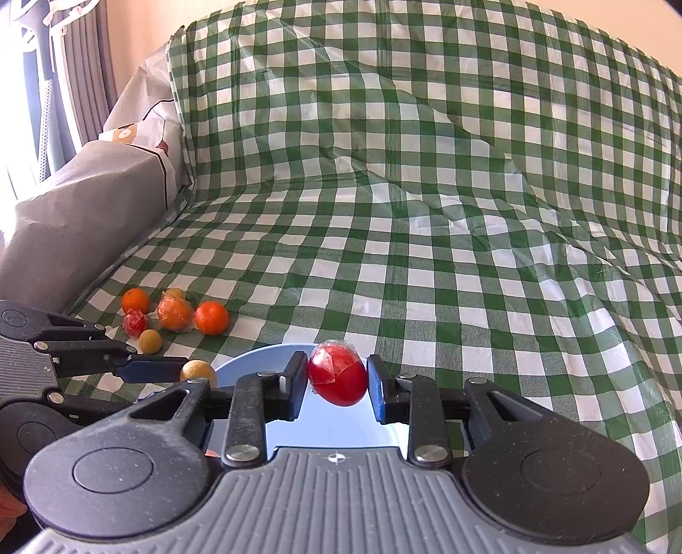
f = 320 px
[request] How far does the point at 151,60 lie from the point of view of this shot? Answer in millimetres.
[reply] 507 millimetres
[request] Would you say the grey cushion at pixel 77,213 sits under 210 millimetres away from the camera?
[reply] no
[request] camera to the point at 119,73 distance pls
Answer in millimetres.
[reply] 681 millimetres
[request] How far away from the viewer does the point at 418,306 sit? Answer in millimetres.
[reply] 352 millimetres
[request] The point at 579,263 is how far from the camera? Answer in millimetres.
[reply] 355 millimetres
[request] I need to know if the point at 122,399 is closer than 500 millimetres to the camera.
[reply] yes
